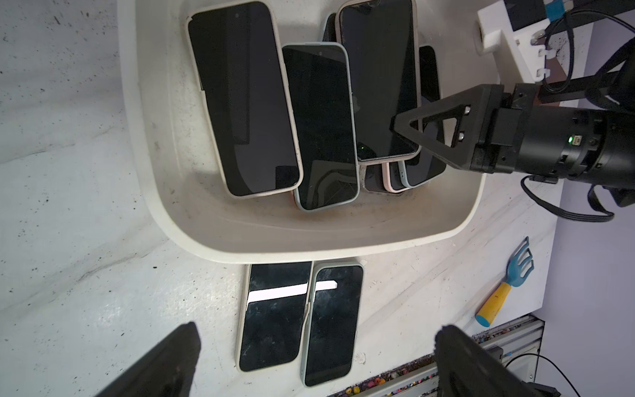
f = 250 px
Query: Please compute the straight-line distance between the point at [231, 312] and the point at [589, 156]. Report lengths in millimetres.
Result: Approximately 344 mm.
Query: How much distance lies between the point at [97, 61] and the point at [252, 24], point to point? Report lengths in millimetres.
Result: They're about 122 mm apart.
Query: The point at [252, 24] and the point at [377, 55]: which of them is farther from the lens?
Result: The point at [377, 55] is the farther one.
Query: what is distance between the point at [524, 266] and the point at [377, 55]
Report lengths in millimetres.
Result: Roughly 557 mm.
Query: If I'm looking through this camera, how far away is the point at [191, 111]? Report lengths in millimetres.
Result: Its depth is about 220 mm.
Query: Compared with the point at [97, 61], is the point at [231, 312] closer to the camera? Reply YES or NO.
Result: NO
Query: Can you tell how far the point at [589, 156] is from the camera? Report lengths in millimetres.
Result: Estimated at 189 mm.
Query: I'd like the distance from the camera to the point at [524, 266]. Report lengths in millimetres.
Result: Roughly 532 mm.
